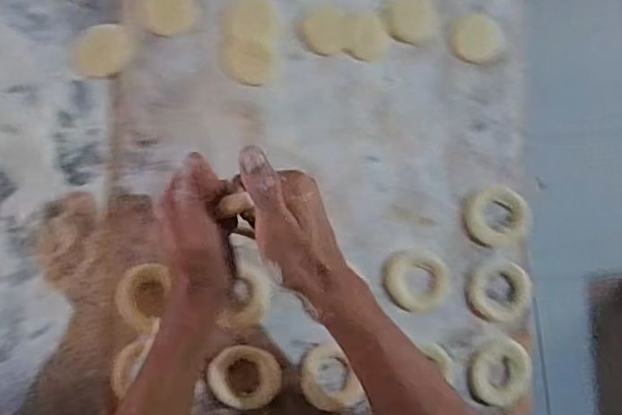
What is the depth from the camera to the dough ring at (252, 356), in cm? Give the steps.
Edge pixels: (206, 377), (282, 377)
Physical size across the view ≈ 7.0 cm
Size in pixels = 282 - 206 = 76 px
Focal length ≈ 560 px
Distance from the camera = focal length * physical size / size in pixels = 560 * 7.0 / 76 = 51.6 cm
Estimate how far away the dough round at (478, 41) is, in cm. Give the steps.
Edge pixels: (449, 38), (506, 38)
Physical size across the view ≈ 5.8 cm
Size in pixels = 506 - 449 = 57 px
Distance from the camera = focal length * physical size / size in pixels = 560 * 5.8 / 57 = 57.0 cm
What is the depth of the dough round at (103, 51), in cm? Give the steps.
Edge pixels: (73, 51), (134, 51)
Physical size across the view ≈ 5.6 cm
Size in pixels = 134 - 73 = 61 px
Distance from the camera = focal length * physical size / size in pixels = 560 * 5.6 / 61 = 51.4 cm
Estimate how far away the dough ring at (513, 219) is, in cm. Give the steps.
Edge pixels: (462, 216), (531, 216)
Physical size across the view ≈ 6.7 cm
Size in pixels = 531 - 462 = 69 px
Distance from the camera = focal length * physical size / size in pixels = 560 * 6.7 / 69 = 54.4 cm
